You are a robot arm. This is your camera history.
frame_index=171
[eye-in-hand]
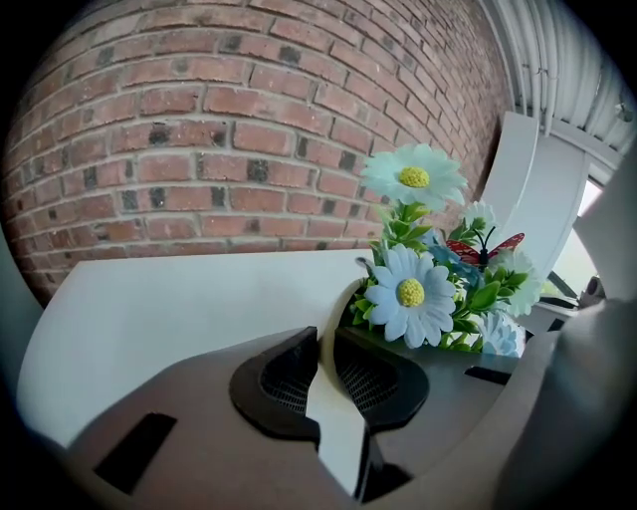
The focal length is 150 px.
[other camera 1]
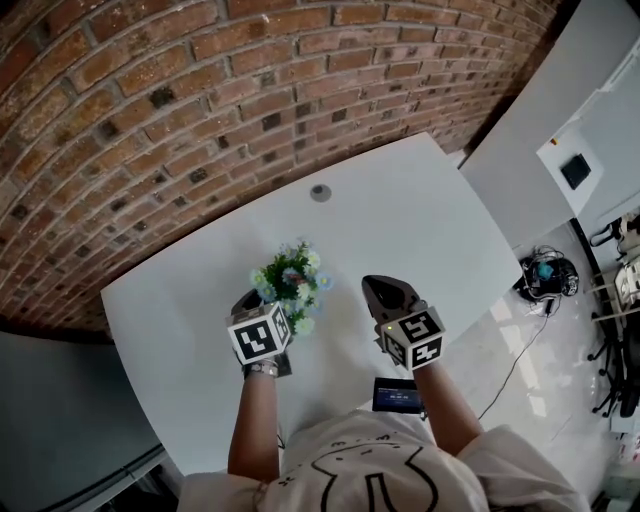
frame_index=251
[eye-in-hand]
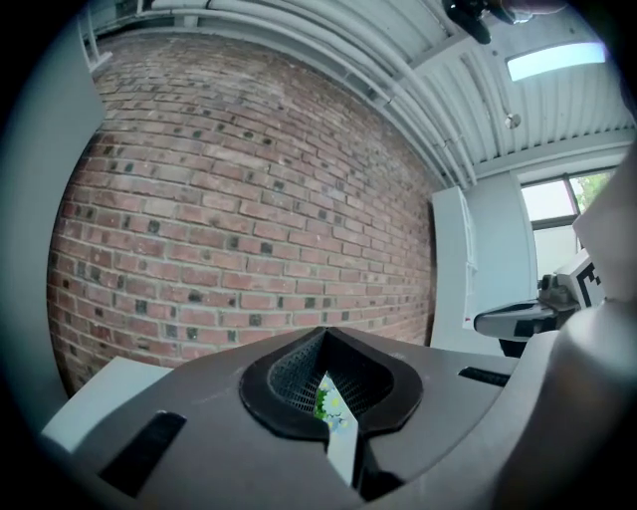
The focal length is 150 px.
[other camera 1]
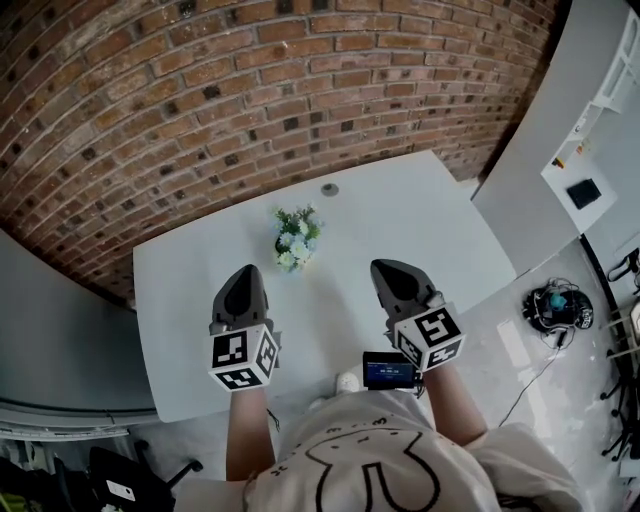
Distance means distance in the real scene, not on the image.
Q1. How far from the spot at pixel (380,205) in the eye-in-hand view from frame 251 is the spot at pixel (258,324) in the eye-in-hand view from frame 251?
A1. approx. 83.4 cm

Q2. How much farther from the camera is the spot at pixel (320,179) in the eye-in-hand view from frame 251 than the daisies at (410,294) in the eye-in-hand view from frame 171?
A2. 51.4 cm

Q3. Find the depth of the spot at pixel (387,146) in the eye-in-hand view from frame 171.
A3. approx. 33.1 cm

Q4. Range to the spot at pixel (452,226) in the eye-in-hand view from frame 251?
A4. approx. 100.3 cm

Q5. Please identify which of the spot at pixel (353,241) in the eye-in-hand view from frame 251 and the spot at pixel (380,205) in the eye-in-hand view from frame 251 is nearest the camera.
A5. the spot at pixel (353,241) in the eye-in-hand view from frame 251

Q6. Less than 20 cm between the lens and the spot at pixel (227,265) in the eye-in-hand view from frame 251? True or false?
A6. false

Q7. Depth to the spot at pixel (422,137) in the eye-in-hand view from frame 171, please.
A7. approx. 35.2 cm

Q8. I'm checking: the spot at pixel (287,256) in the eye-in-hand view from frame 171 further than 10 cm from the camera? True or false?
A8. true

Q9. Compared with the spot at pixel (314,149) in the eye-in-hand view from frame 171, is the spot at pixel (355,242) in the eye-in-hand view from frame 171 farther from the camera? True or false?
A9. true

